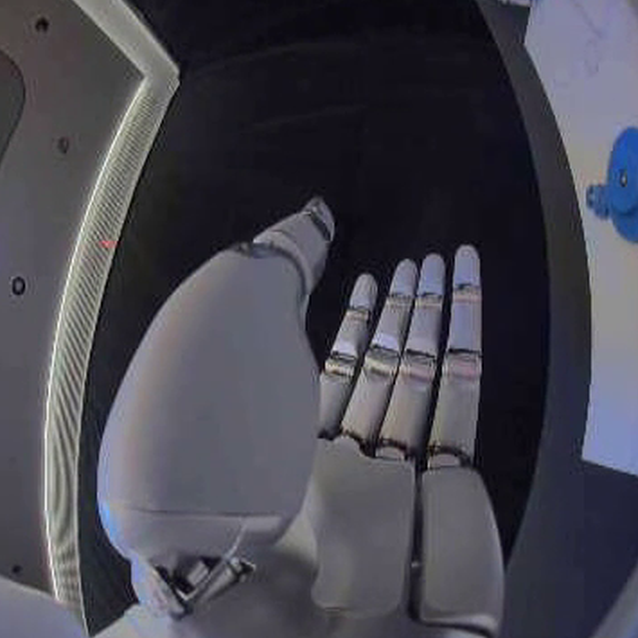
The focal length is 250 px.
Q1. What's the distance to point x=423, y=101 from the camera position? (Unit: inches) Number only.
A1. 24.0

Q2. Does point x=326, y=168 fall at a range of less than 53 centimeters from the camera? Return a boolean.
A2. False

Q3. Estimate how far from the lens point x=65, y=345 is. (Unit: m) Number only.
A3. 0.899

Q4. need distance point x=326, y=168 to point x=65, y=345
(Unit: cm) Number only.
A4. 154.7

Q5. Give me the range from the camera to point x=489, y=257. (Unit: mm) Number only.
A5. 495

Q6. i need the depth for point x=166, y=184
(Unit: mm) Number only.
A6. 959

